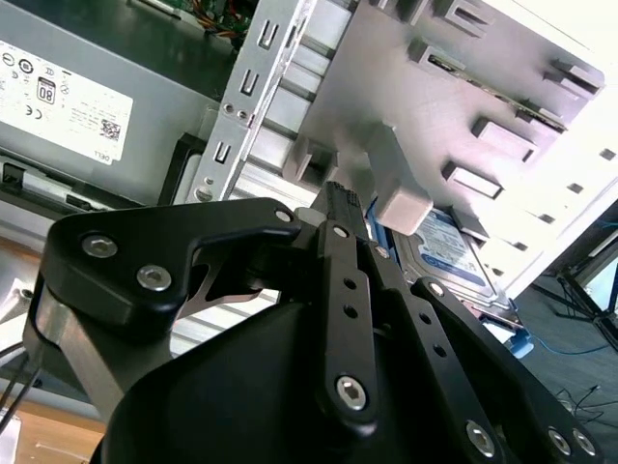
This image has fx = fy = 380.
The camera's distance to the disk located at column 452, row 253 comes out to 31.3cm.
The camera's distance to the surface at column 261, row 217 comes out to 11.0cm.
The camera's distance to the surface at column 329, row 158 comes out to 35.2cm.
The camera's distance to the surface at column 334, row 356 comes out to 7.0cm.
